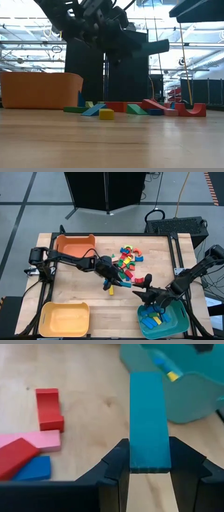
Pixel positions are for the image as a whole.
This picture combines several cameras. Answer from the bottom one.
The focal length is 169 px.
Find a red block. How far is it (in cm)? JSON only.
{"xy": [48, 410], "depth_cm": 23.5}
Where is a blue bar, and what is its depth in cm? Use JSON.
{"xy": [149, 428], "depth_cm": 10.5}
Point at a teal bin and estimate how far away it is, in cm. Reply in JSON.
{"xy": [197, 381], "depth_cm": 23.7}
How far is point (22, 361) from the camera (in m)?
0.30
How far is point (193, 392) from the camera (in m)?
0.25
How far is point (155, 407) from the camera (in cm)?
11.3
